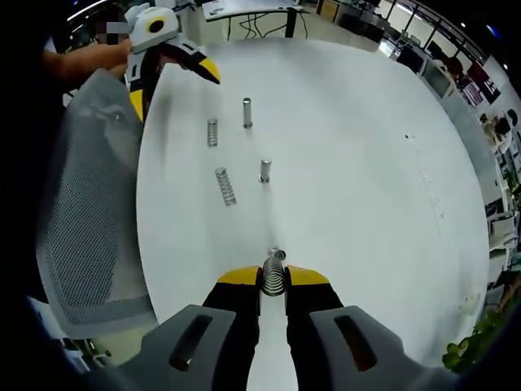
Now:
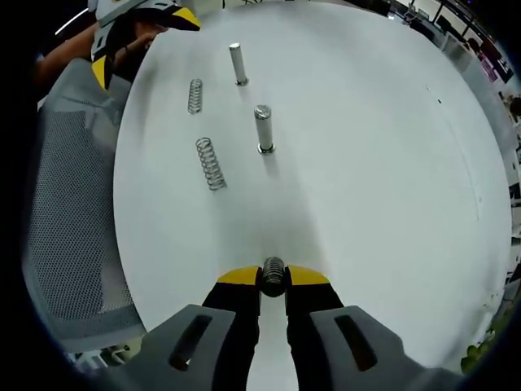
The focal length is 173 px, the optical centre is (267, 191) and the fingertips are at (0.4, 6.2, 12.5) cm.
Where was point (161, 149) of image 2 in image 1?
[184, 171]
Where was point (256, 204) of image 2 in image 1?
[257, 216]
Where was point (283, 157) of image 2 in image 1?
[276, 185]
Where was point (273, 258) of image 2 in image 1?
[273, 258]
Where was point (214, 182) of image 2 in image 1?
[228, 200]
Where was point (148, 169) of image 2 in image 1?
[172, 185]
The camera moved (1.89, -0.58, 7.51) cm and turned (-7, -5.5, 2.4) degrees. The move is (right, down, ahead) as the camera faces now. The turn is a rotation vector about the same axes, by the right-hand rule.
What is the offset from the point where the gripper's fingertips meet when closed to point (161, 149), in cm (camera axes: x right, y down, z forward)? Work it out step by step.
Same point in image 1: (184, 171)
Lens distortion: too large to triangulate
Depth by eye ≈ 16.9 cm
Right of the camera ≈ -12.2 cm
Down from the camera ≈ -4.9 cm
Offset = (right, down, depth) - fingertips = (-12.2, -4.9, 16.9) - (0.4, 6.2, 12.5) = (-12.6, -11.1, 4.4) cm
Would closing now pinch that exact spot? no
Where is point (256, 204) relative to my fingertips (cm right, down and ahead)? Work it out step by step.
Same point in image 1: (257, 216)
Lens distortion: small
Without the rotation = (257, 216) rotated by (7, 5.5, -2.4) degrees = (274, 195)
Disparity in x = 274 - 256 = 18 px
Pixels from centre = 274 - 267 = 7 px
Depth = (focal length × move right - pixels from centre × move ahead) / disparity = (173 × 1.89 - 7 × 7.51) / 18 = (326.97 - 52.57) / 18 = 274.4 / 18 = 15.2 cm
Right of the camera = (x - centre x) × depth / focal length = (256 - 267) × 15.2 / 173 = -1.0 cm
Down from the camera = (y - centre y) × depth / focal length = (204 - 191) × 15.2 / 173 = 1.1 cm
Offset = (right, down, depth) - fingertips = (-1.0, 1.1, 15.2) - (0.4, 6.2, 12.5) = (-1.4, -5.1, 2.7) cm
Would closing now pinch that exact spot? no
